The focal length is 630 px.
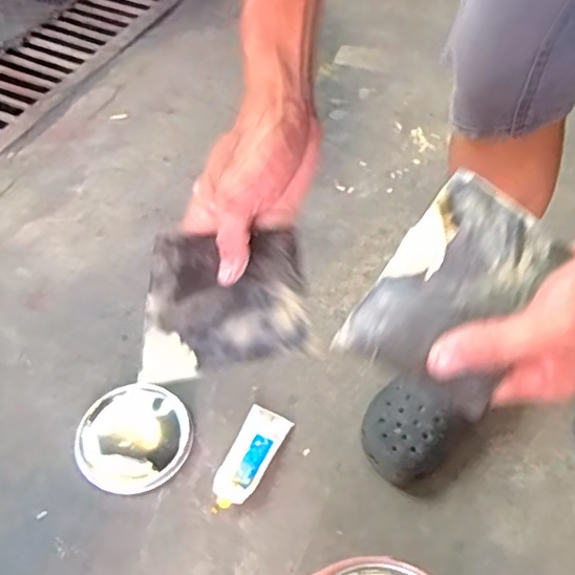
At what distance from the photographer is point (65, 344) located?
0.917m

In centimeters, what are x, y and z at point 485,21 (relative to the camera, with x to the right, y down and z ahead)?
(15.4, -20.7, 50.8)

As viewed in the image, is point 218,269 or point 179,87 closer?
point 218,269

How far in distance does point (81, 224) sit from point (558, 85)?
0.802m

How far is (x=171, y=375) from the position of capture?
42.6 centimetres

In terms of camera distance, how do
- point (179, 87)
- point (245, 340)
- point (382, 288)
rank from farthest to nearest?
1. point (179, 87)
2. point (245, 340)
3. point (382, 288)

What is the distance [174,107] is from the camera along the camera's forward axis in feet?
4.295

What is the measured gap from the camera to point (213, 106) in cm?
126.4

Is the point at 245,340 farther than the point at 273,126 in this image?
Yes

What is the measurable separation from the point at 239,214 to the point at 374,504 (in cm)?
48.4

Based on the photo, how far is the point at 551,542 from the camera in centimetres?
72.2

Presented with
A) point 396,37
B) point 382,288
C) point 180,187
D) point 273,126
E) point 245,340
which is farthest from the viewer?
point 396,37

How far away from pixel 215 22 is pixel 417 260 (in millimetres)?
1308

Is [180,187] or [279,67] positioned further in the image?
[180,187]

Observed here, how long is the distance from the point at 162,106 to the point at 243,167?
3.286ft

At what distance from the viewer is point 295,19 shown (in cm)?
41.1

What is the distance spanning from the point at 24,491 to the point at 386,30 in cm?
127.7

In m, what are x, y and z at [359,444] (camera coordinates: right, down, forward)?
(0.090, 0.200, 0.807)

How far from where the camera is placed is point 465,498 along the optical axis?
75.5cm

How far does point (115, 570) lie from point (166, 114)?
0.901 meters

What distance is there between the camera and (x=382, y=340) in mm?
354

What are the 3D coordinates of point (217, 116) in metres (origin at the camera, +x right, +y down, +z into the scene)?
(-0.137, -0.331, 1.231)

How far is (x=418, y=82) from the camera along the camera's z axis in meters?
1.349
